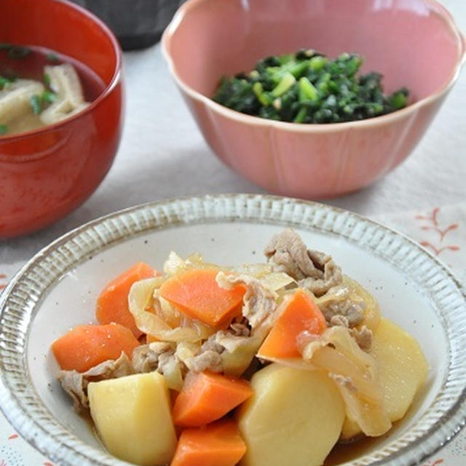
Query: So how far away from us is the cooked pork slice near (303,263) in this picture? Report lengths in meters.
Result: about 0.525m
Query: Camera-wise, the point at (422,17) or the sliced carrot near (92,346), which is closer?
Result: the sliced carrot near (92,346)
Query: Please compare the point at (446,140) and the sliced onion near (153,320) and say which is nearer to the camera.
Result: the sliced onion near (153,320)
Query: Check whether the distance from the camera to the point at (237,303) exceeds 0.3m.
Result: yes
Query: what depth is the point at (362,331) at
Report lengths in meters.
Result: about 0.503m
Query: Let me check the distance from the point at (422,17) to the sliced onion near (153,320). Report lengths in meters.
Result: about 0.274m
